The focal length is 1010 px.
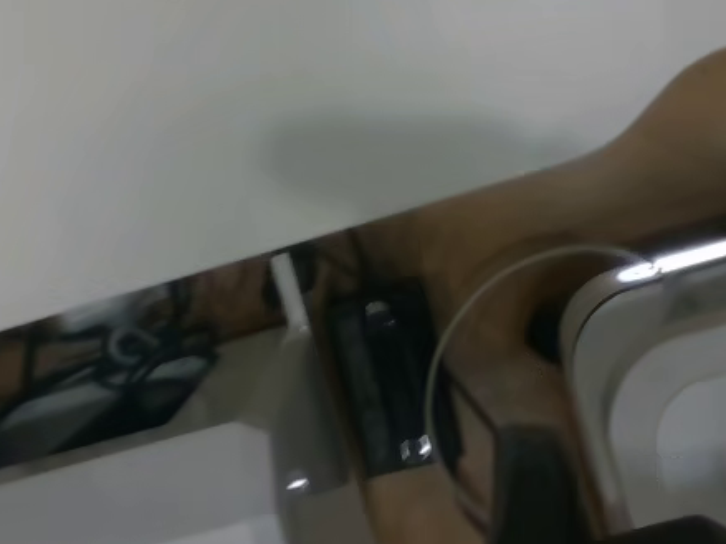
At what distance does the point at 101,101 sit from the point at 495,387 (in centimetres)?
95.7

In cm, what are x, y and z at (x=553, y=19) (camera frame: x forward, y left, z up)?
(40.3, -7.6, 10.1)

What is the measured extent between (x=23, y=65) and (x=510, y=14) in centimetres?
19.9

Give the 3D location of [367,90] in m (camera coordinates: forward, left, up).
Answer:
(0.411, -0.002, 0.074)

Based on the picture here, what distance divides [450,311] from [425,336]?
1.83 inches

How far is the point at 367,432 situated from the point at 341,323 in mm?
148

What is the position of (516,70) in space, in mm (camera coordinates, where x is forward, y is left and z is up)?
(407, -62, 82)

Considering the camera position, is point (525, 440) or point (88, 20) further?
point (88, 20)

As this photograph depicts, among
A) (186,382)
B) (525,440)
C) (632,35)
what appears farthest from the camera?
(186,382)

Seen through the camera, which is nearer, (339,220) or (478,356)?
(339,220)

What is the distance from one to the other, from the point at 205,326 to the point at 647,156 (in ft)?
1.94

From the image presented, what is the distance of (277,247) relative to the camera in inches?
16.67

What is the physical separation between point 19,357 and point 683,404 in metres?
0.82

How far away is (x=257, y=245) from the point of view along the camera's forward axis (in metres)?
0.42

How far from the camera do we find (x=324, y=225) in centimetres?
42.1

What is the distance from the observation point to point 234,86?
415mm

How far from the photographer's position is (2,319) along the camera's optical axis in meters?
0.43

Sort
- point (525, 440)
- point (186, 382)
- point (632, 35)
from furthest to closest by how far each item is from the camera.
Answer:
point (186, 382) > point (632, 35) > point (525, 440)

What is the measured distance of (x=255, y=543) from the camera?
2.534 feet

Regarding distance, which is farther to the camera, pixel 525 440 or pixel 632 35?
pixel 632 35

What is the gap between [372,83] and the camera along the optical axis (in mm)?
411

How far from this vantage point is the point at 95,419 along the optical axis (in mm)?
1246

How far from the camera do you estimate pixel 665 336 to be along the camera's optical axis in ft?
2.50
